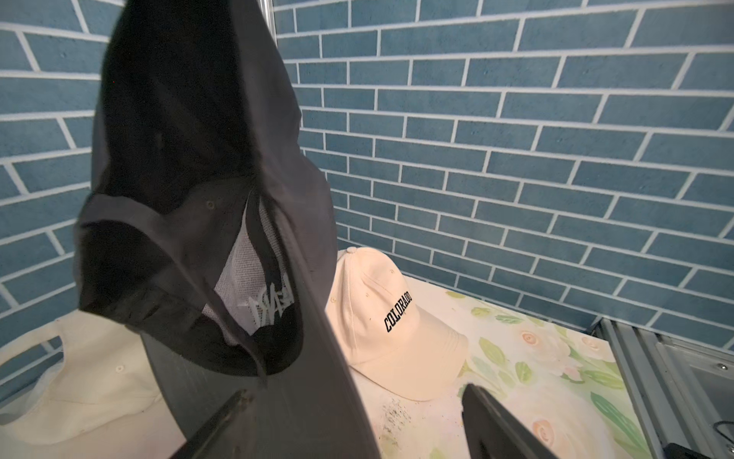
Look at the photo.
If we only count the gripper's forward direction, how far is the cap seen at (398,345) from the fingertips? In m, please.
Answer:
0.211
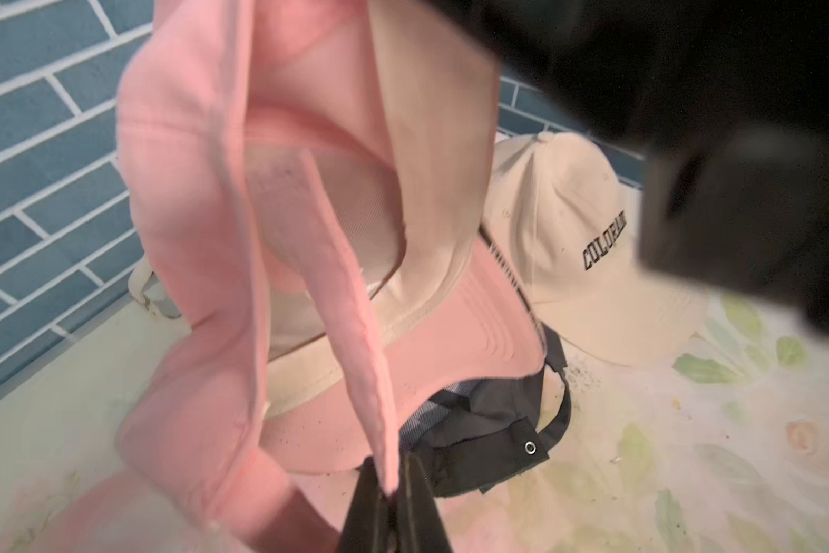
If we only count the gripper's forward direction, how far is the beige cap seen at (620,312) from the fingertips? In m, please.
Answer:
0.241
